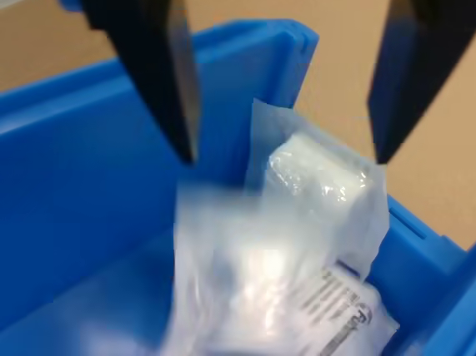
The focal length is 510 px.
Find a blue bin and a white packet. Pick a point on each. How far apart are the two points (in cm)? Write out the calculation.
Blue bin: at (92, 172), depth ≈ 22.3 cm
White packet: at (336, 187), depth ≈ 24.2 cm
Difference in the image plane ≈ 10.8 cm
Depth difference = 24.2 − 22.3 = 1.9 cm
Distance = √(difference in the image plane² + depth difference²) = √(10.8² + 1.9²) = 11.0 cm
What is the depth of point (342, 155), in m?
0.25
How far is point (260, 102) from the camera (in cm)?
26.6
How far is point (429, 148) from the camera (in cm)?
35.4
